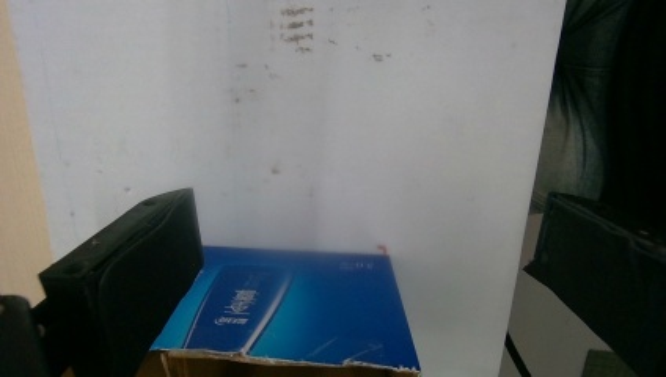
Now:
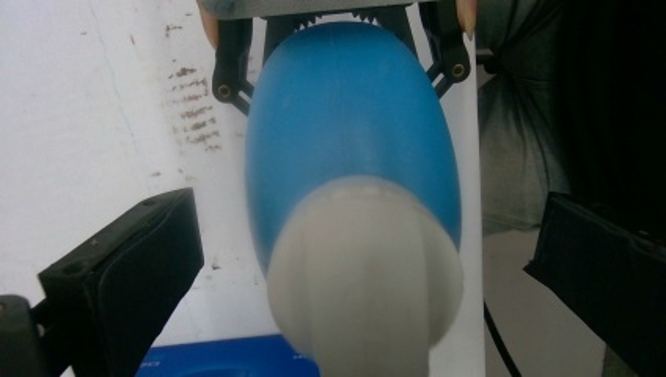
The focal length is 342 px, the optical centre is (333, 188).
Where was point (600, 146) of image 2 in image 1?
[643, 132]
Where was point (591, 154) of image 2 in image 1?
[632, 140]
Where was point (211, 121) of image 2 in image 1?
[308, 23]
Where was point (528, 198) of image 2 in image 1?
[562, 177]
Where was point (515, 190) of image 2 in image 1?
[552, 168]
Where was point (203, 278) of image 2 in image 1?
[260, 181]
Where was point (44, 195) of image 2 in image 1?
[126, 67]
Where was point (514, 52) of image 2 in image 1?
[571, 40]
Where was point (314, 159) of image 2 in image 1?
moved
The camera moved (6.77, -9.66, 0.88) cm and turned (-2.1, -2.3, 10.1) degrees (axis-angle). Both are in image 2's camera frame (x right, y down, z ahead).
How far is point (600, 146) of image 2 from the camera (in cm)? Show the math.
Match in image 1: (643, 132)
Lens distortion: small
With the camera's turn undone = (643, 132) rotated by (2.1, 2.3, -10.1) degrees = (655, 59)
Disparity in y = 59 - 146 = -87 px
Pixels from centre = 59 - 188 = -129 px
Depth = (focal length * move down - pixels from centre * move ahead) / disparity = (342 * (-9.66) - (-129) * 0.88) / (-87) = (-3303.72 - (-113.52)) / (-87) = -3190.2 / (-87) = 36.7 cm
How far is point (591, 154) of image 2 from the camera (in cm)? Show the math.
Match in image 1: (632, 140)
Lens distortion: small
With the camera's turn undone = (632, 140) rotated by (2.1, 2.3, -10.1) degrees = (645, 70)
Disparity in y = 70 - 154 = -84 px
Pixels from centre = 70 - 188 = -118 px
Depth = (focal length * move down - pixels from centre * move ahead) / disparity = (342 * (-9.66) - (-118) * 0.88) / (-84) = (-3303.72 - (-103.84)) / (-84) = -3199.88 / (-84) = 38.1 cm
